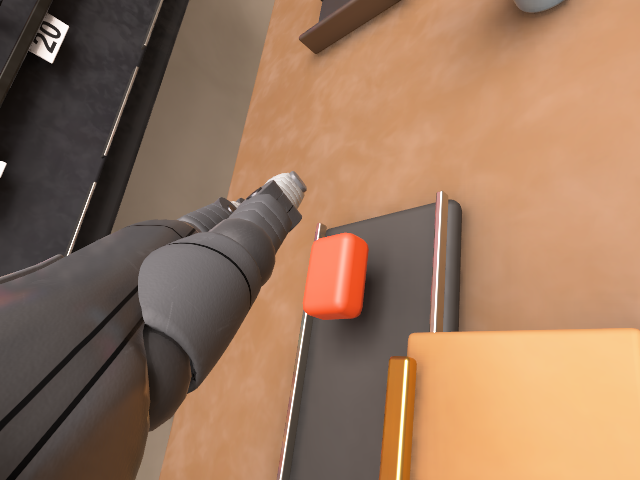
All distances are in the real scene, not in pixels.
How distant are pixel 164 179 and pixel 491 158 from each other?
163.0 cm

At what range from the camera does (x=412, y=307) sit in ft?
1.054

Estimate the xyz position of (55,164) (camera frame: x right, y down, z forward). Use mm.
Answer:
(-488, -139, 827)

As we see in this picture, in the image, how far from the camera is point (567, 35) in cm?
33.2

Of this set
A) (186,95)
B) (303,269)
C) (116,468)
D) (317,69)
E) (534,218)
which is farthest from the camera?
(186,95)

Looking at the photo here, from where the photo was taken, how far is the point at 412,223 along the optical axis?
1.145 ft

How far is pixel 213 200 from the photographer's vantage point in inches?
75.82

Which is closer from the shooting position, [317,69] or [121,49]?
[317,69]

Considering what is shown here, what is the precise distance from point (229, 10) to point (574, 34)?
7.107 feet

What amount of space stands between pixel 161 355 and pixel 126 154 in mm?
1010

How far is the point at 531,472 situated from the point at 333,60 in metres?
0.494

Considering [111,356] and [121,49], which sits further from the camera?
[121,49]

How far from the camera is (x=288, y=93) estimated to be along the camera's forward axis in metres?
0.608

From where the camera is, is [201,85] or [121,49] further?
[201,85]

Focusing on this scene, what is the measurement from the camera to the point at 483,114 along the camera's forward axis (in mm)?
361

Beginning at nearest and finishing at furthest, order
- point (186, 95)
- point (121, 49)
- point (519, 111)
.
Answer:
point (519, 111) < point (121, 49) < point (186, 95)

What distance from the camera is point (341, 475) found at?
313mm

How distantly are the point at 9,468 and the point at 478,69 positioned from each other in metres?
0.412

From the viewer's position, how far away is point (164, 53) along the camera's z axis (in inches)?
42.79

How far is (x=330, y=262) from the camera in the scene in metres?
0.317

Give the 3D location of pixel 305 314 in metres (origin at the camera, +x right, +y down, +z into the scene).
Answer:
(-0.012, 0.064, 0.384)

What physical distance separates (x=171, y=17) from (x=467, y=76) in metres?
0.976

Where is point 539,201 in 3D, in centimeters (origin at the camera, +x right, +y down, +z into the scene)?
(14.8, -2.6, 30.2)
